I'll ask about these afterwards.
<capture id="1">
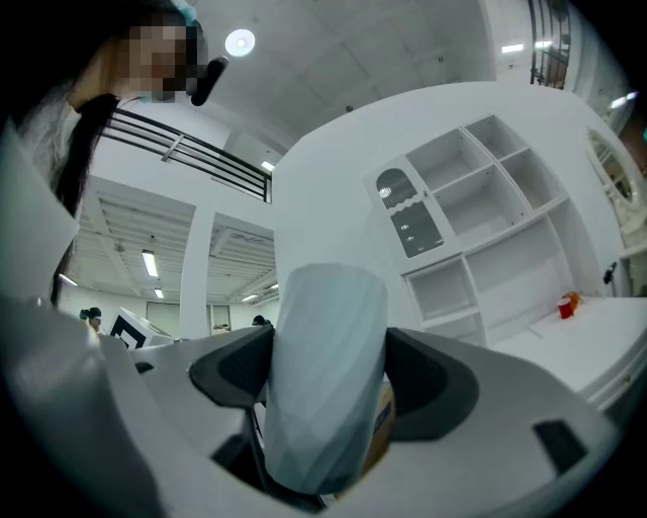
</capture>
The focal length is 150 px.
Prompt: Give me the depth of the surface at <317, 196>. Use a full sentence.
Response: The depth of the surface at <317, 196> is 1.5 m.

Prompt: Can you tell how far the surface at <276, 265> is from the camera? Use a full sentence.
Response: The distance between the lens and the surface at <276, 265> is 1.8 m.

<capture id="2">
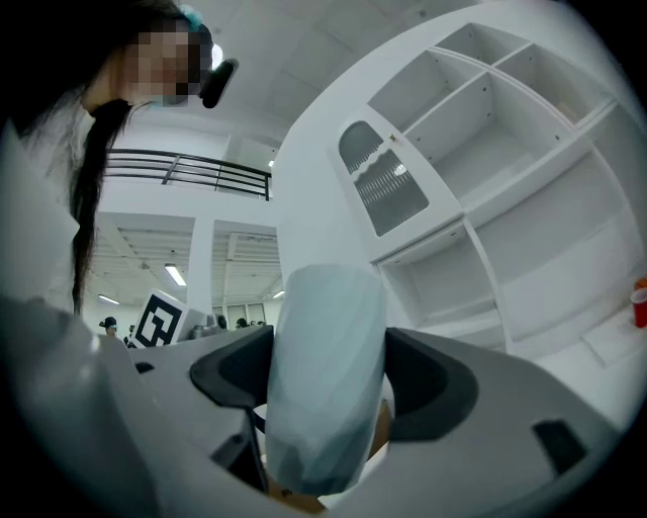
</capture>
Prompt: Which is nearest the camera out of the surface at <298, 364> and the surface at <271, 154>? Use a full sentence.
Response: Of the two, the surface at <298, 364> and the surface at <271, 154>, the one nearest the camera is the surface at <298, 364>.

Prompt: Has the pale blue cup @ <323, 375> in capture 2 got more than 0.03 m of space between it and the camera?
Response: yes

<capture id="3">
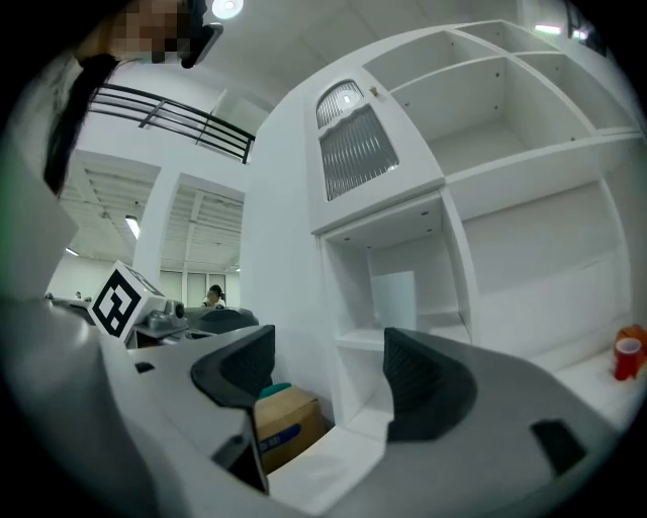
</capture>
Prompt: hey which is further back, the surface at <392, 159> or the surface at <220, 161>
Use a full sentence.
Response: Comparing how far the surface at <392, 159> and the surface at <220, 161> are from the camera, the farther is the surface at <220, 161>.

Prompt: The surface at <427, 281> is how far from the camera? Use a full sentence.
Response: Looking through the camera, the surface at <427, 281> is about 0.4 m away.

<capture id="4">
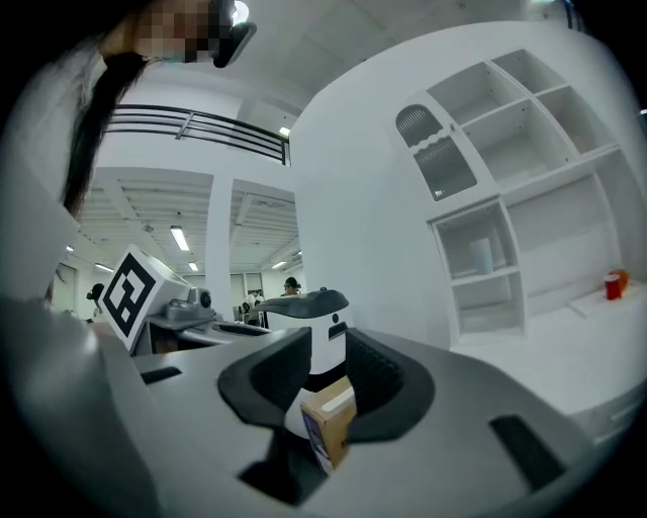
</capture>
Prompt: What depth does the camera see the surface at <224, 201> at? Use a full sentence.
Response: Along the camera's viewing axis, the surface at <224, 201> is 1.3 m out.

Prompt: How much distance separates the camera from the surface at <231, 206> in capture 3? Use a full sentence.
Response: The z-distance from the camera to the surface at <231, 206> in capture 3 is 2.2 m.

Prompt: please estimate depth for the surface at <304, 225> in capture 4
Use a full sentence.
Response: The distance from the camera to the surface at <304, 225> in capture 4 comes out to 1.7 m.

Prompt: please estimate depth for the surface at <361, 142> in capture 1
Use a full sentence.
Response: The surface at <361, 142> in capture 1 sits 1.3 m from the camera.

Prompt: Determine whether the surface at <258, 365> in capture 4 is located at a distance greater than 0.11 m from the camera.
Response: no

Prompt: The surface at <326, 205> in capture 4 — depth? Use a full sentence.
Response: The surface at <326, 205> in capture 4 sits 1.4 m from the camera.

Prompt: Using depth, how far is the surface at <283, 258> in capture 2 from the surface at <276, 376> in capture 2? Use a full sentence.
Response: The estimated distance from the surface at <276, 376> in capture 2 to the surface at <283, 258> in capture 2 is 1.7 m.

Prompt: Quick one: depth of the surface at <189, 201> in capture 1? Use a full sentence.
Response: The camera sees the surface at <189, 201> in capture 1 at a depth of 1.2 m.

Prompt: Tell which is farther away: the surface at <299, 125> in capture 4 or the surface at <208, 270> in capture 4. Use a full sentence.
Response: Depth comparison of the surface at <299, 125> in capture 4 and the surface at <208, 270> in capture 4: the farther is the surface at <299, 125> in capture 4.

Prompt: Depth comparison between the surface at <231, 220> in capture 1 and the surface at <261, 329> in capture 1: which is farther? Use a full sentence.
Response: Given the surface at <231, 220> in capture 1 and the surface at <261, 329> in capture 1, the farther one from the lens is the surface at <231, 220> in capture 1.

